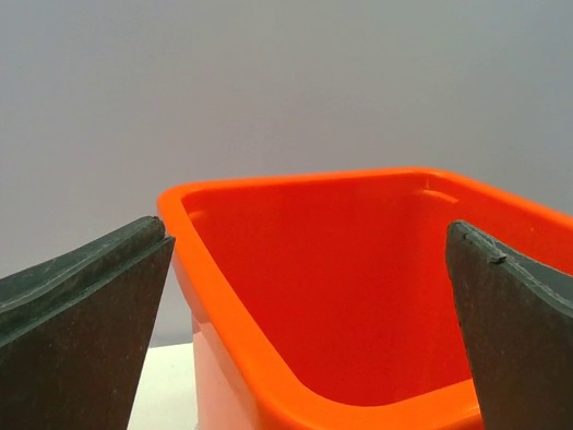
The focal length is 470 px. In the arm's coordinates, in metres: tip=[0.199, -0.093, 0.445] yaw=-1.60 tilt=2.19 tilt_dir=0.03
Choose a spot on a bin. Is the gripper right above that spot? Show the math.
Bin: at (311, 274)
Going straight down, the gripper lands at: (290, 400)
Error right in the picture ~ 0.008 m
Error up in the picture ~ 0.275 m
Picture right, in the arm's axes = (cos(yaw), sin(yaw)) = (cos(-1.60), sin(-1.60)) = (-0.029, -1.000)
Picture up, in the arm's axes = (-sin(yaw), cos(yaw)) = (1.000, -0.029)
Move = error right * picture right + error up * picture up = 0.008 * (-0.029, -1.000) + 0.275 * (1.000, -0.029) = (0.275, -0.016) m
Goal = tip + move = (0.199, -0.093) + (0.275, -0.016) = (0.474, -0.109) m
Distance to move = sqrt(0.275**2 + (-0.016)**2) = 0.275 m
Lined up (within 0.02 m)? 0.275 >= 0.02, so no
